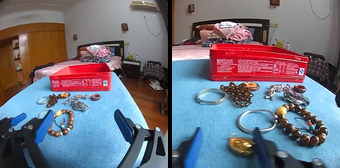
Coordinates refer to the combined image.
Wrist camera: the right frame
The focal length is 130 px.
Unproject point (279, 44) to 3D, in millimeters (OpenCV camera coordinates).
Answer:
(435, -701, 2121)

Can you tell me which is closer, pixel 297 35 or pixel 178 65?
pixel 178 65

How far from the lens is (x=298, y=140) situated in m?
0.125

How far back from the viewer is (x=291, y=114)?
175 millimetres

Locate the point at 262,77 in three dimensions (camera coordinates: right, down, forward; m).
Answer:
(0.016, -0.016, 0.287)

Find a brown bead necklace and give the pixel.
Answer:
(240,94)

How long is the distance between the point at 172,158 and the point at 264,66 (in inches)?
9.85

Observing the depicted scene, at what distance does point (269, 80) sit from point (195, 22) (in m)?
3.350

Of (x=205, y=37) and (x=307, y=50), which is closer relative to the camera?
(x=205, y=37)

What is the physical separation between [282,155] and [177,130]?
111mm

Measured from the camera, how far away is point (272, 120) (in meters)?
0.157

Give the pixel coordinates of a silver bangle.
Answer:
(257, 119)

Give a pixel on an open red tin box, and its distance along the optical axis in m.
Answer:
[258,64], 0.273 m

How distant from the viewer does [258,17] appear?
237.6 cm

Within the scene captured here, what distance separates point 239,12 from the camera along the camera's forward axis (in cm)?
243.9

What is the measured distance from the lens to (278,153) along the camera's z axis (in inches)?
2.90

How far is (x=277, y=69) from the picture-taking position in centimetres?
28.9

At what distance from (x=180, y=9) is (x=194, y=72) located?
3810 mm

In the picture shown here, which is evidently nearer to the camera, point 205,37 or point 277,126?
point 277,126

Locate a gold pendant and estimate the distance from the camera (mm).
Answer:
[241, 146], 100 mm

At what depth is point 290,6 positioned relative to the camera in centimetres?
213.1

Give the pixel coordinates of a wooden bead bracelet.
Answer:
[302, 126]
